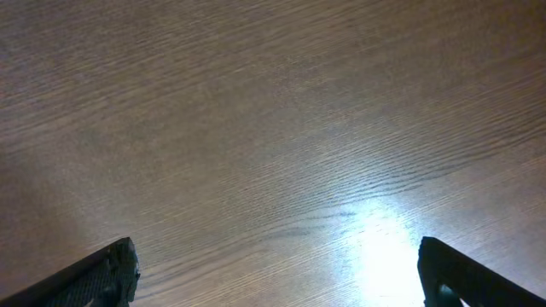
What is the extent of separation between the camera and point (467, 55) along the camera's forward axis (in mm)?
267

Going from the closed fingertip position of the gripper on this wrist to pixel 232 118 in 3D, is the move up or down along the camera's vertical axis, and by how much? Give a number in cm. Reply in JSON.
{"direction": "up", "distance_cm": 6.5}

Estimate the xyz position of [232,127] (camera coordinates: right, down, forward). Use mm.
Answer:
(-34, -22, 247)

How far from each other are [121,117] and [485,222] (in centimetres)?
38.8

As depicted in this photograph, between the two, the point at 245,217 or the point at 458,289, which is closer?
the point at 458,289

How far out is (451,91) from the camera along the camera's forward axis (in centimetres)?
27.1

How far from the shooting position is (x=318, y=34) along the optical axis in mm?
243

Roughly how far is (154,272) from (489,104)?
371mm

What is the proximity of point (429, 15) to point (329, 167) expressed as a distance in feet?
0.553

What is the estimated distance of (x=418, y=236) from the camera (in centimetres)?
29.6

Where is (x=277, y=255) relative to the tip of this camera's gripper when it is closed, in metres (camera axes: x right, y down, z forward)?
(0.007, 0.068, 0.181)

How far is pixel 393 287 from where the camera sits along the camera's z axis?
30.3cm

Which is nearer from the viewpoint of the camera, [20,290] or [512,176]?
[20,290]

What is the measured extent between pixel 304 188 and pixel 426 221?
14.3cm

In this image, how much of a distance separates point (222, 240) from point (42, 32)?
226 millimetres

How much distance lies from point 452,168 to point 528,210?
0.115m

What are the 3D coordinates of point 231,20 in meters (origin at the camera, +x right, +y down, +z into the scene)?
(-0.033, -0.110, 0.231)

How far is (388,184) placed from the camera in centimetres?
27.9

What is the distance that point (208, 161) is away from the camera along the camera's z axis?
249 millimetres

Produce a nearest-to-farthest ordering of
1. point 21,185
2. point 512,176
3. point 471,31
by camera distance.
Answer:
1. point 21,185
2. point 471,31
3. point 512,176

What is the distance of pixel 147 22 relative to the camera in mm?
222

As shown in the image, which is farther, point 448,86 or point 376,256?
point 376,256

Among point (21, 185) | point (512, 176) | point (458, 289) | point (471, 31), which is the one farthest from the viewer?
point (512, 176)

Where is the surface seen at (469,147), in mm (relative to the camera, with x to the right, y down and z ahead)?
(207, -5, 285)

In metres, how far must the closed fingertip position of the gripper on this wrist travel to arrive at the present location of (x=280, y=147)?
0.166

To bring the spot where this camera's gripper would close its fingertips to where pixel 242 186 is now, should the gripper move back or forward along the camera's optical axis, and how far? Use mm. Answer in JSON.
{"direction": "forward", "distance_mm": 163}

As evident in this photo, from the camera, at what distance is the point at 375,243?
11.39 inches
